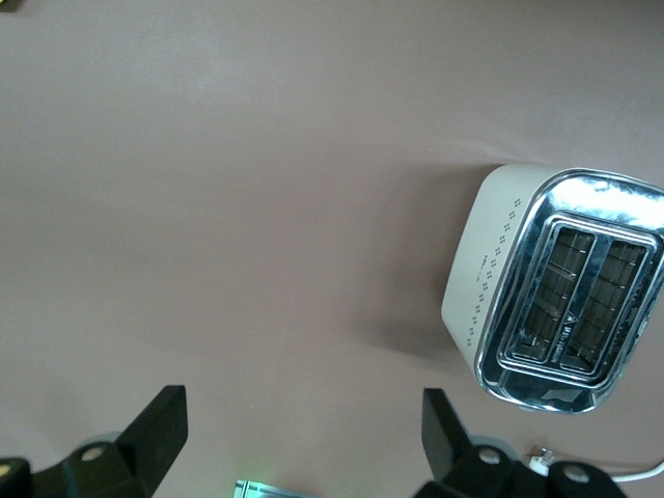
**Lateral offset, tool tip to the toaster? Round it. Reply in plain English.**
The side-to-side move that centers the gripper on the toaster is 24 cm to the right.

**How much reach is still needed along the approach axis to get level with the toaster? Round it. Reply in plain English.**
For the fingertips to be even with the toaster, the arm must advance 25 cm.

